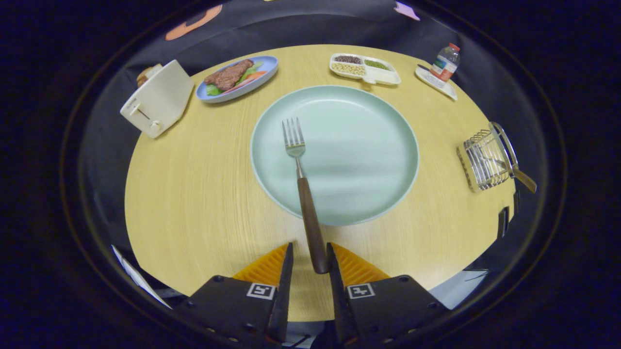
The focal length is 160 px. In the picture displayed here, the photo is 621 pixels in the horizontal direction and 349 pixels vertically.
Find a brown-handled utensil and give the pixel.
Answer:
(525, 179)

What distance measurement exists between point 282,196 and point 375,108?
0.20 m

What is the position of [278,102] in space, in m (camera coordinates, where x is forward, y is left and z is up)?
(0.191, 0.052, 0.123)

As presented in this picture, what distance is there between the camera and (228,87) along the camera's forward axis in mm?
229

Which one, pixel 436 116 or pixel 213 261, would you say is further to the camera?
pixel 436 116

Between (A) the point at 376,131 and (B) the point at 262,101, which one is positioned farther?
(B) the point at 262,101

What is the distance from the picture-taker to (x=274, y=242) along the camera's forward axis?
0.512 feet

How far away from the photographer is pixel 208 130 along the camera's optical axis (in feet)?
0.70

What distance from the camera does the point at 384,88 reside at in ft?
0.81

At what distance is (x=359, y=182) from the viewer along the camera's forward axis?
6.94 inches

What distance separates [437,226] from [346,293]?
0.587 feet

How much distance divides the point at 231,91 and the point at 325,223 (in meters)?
0.29

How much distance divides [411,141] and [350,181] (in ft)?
0.35

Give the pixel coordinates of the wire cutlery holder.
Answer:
[485,159]

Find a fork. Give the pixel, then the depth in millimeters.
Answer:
(302, 179), 157 millimeters

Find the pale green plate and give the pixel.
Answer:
(359, 145)

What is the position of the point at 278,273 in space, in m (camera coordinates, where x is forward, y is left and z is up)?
(0.090, 0.026, -0.078)

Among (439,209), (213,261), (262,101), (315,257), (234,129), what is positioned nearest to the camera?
(315,257)

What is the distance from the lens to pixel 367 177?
0.585ft

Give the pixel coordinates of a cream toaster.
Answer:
(157, 99)

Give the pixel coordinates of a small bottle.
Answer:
[445, 62]

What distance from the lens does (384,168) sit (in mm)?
181

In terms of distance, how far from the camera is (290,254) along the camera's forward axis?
4.86 inches
